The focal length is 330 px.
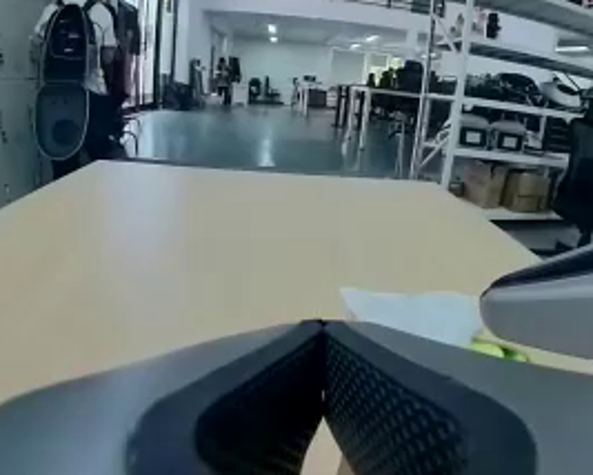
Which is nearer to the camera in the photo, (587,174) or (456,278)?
(456,278)

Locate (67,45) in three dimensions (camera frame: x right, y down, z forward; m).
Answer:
(-1.447, -1.103, 1.637)

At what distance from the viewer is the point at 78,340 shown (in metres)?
0.31

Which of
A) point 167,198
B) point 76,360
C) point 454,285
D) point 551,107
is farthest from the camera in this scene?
point 551,107

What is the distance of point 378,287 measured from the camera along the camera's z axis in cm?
44.0

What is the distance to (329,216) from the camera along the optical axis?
0.64 m

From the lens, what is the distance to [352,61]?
430.4 centimetres

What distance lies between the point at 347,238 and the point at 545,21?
3.00 metres

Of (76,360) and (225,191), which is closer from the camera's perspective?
(76,360)

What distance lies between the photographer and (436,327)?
0.24m

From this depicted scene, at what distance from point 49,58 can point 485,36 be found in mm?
2844

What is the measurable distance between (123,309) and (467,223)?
0.63m

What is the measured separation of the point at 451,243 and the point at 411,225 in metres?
0.09

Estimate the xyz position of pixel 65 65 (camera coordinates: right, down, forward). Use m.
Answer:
(-1.467, -0.992, 1.690)

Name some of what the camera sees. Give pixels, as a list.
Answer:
- tissue (414, 316)

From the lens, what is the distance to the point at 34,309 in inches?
12.89

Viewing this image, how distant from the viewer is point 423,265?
1.624ft

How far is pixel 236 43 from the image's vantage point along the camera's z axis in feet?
14.16
